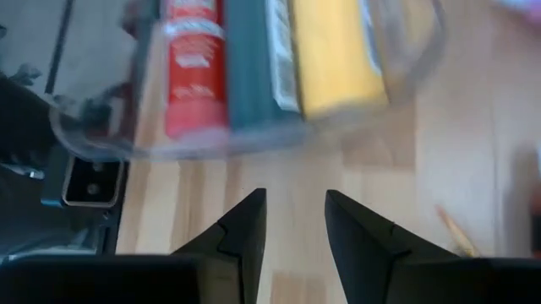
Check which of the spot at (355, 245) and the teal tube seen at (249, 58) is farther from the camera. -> The teal tube seen at (249, 58)
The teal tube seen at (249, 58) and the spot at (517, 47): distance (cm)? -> 16.7 cm
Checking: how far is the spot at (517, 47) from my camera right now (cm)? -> 17.0 cm
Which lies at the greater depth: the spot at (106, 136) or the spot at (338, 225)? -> The spot at (106, 136)
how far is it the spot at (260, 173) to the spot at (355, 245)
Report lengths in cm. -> 13.6 cm
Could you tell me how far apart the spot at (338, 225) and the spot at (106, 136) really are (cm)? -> 22.4 cm
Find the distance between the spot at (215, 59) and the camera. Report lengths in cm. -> 18.4 cm
